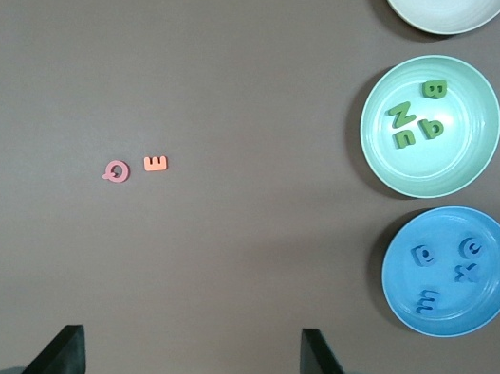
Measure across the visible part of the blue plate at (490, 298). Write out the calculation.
Physical size ≈ 19.8 cm
Edge pixels: (448, 206), (448, 336)
Apparent size = 336 − 206 = 130 px
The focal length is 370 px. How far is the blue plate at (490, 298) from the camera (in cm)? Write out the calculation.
Distance = focal length × physical size / apparent size = 370 × 19.8 / 130 = 56.4 cm
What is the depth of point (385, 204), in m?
0.551
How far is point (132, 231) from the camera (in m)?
0.556
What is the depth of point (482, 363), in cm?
57.7
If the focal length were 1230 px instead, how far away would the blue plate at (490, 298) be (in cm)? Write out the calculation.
Distance = focal length × physical size / apparent size = 1230 × 19.8 / 130 = 187.3 cm
